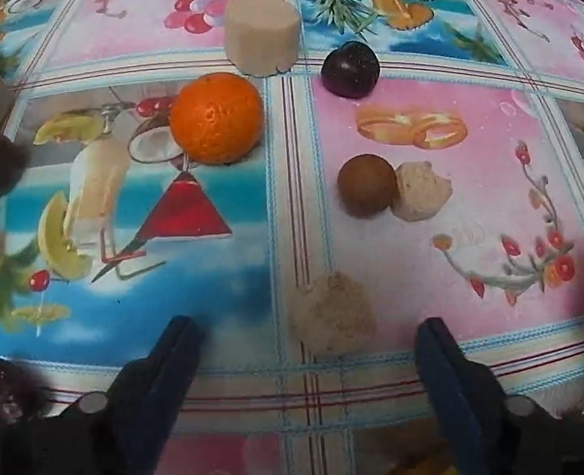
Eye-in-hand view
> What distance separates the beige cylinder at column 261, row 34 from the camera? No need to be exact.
0.15 meters
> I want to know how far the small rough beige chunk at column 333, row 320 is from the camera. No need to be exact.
0.11 meters
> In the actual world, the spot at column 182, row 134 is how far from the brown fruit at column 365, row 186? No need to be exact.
0.07 meters
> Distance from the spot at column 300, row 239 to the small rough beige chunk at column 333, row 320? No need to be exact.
0.04 meters
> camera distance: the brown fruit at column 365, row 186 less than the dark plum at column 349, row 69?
yes
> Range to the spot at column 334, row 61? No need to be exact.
0.16 meters
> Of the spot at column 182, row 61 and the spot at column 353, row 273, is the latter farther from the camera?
no
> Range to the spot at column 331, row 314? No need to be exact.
0.11 meters
